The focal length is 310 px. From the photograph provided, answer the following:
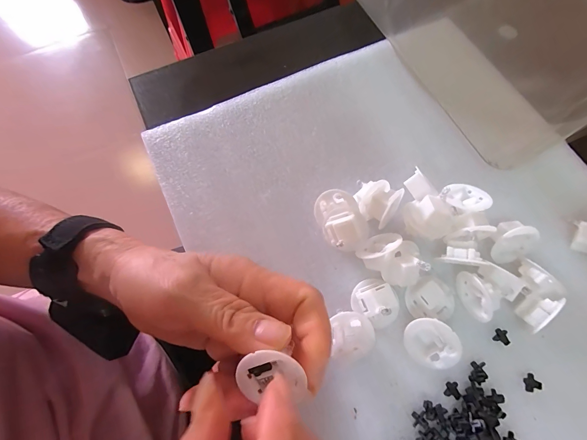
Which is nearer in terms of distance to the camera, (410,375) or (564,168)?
(410,375)

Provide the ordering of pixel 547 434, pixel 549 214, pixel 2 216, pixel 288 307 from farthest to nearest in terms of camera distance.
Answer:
pixel 549 214
pixel 2 216
pixel 547 434
pixel 288 307

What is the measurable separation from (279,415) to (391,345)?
0.119 metres

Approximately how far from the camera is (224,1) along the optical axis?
1.654ft

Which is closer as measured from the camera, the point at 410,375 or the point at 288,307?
the point at 288,307

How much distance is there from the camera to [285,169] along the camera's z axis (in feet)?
0.829

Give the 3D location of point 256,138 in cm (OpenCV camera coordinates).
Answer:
(-3.2, -7.0, 26.3)

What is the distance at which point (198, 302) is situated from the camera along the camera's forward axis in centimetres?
14.4

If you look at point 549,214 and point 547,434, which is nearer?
point 547,434

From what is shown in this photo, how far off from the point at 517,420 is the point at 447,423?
0.146 feet

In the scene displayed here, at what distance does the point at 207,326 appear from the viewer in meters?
0.143

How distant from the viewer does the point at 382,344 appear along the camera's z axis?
20.6 cm

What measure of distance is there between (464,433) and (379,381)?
53 millimetres

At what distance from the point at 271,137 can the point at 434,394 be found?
224mm

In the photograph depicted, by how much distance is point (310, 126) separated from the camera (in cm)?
26.3

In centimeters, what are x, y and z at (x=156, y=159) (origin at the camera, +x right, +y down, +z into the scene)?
(-11.4, -5.1, 25.6)

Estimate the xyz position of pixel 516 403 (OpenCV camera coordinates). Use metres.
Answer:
(0.141, 0.115, 0.193)

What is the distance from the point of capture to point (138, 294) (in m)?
0.157

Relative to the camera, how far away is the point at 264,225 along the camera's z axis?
0.764ft

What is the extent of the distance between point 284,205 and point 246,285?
0.098 meters

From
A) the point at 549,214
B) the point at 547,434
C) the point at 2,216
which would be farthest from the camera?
the point at 549,214

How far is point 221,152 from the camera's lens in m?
0.260

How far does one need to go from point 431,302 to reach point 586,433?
12.1 cm
